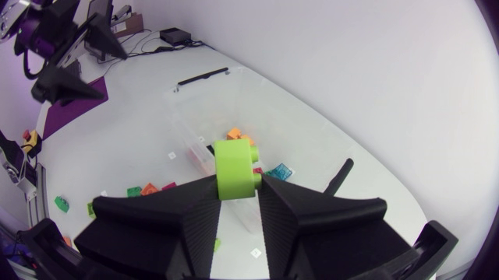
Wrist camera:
I want to know how far the lime brick at (235, 168) is from the camera. (Unit: meters) No need to be exact. Tell me briefly.
Answer: The lime brick at (235, 168) sits about 0.09m away.
What does the lime brick at (235, 168) measure across, in meters? No need to be exact. Tell me briefly.
Answer: Around 0.02m, I'd say.
How far does the lime brick at (235, 168) extend at its longest, in meters? No need to be exact. Tell me briefly.
Answer: Maybe 0.03m.
